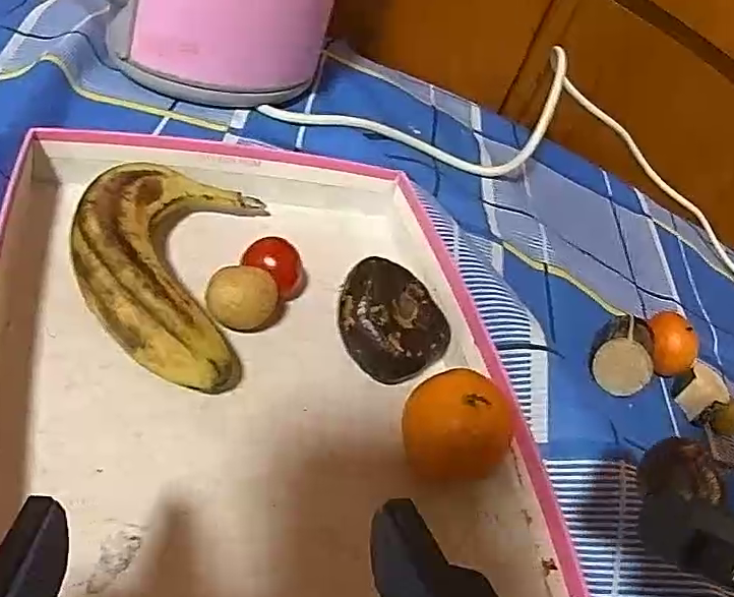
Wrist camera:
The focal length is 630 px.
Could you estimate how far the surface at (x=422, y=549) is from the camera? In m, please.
Looks like 0.098 m.
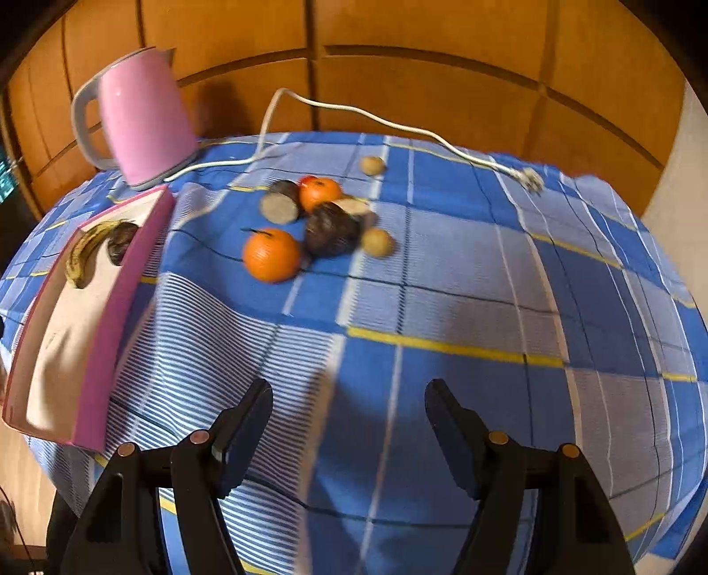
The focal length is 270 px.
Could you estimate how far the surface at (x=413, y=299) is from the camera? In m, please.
Looks like 0.186 m.
